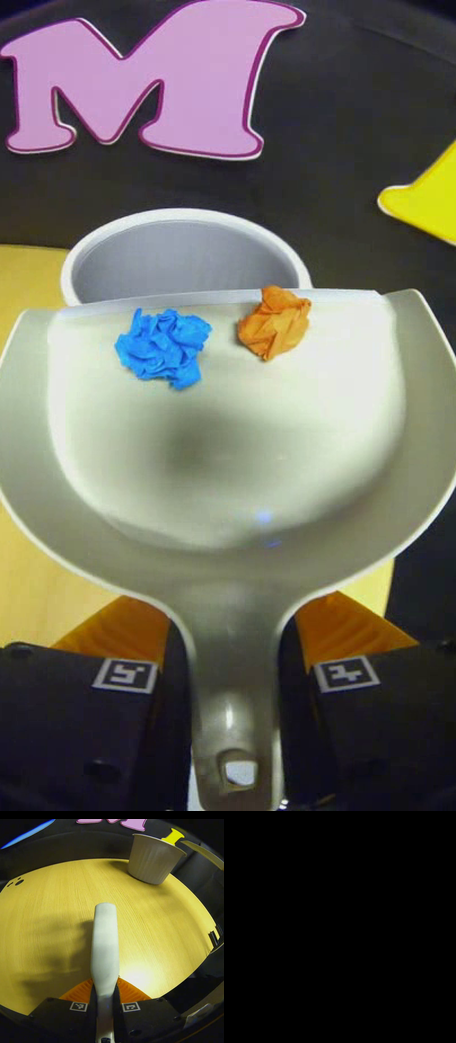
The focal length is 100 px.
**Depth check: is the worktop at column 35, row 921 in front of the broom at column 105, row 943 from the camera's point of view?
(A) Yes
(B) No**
B

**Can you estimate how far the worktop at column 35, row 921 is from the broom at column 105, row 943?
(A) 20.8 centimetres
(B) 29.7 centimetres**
A

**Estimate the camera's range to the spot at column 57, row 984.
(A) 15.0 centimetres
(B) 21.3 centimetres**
A

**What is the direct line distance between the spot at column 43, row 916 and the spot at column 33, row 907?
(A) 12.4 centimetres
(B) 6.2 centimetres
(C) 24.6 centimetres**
B

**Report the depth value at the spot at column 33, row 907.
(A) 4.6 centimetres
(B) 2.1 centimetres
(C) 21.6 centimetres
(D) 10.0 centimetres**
C

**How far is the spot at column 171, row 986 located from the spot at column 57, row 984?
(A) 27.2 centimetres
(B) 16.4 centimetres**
A

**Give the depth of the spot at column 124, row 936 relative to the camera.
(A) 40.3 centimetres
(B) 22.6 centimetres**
B

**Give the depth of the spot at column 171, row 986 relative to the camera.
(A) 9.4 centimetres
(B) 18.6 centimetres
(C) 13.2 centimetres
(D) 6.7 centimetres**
B

